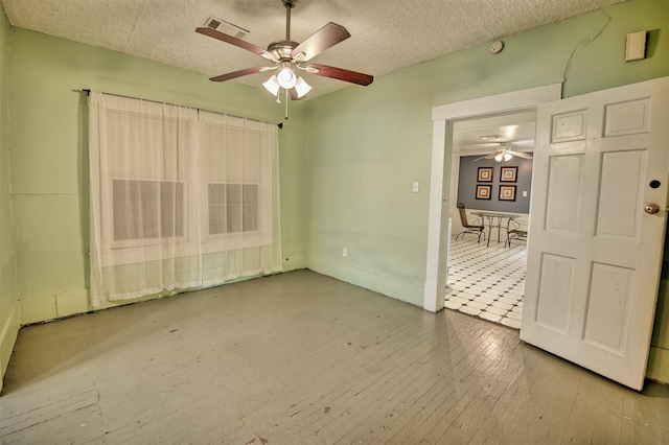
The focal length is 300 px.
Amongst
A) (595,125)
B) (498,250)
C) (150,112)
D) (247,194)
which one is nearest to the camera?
(595,125)

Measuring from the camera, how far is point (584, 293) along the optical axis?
2158 mm

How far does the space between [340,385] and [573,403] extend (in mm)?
1419

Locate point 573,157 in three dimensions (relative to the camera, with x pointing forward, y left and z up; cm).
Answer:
(221, -176, 48)

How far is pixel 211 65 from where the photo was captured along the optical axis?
3.25 m

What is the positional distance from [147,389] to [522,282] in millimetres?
4514

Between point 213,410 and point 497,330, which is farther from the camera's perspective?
point 497,330

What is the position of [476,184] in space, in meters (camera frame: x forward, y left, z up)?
(8.60, -4.05, 1.09)

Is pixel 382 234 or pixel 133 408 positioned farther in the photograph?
pixel 382 234

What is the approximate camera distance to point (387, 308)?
3.25 m

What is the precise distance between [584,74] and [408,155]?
157 centimetres

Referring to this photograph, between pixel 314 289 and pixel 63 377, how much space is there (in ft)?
7.81

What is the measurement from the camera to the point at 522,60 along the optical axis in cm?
252

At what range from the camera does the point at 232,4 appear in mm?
2152

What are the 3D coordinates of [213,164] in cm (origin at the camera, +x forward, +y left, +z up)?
(360, 144, 69)

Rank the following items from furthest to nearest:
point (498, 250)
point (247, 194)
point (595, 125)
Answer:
point (498, 250) → point (247, 194) → point (595, 125)

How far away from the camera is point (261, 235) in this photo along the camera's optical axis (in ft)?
13.4

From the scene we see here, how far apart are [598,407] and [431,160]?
7.51ft

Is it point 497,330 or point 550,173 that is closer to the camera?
point 550,173

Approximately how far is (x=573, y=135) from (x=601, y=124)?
0.17 metres

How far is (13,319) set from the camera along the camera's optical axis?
2.37 m

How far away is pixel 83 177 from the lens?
287cm

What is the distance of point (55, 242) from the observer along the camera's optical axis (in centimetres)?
278
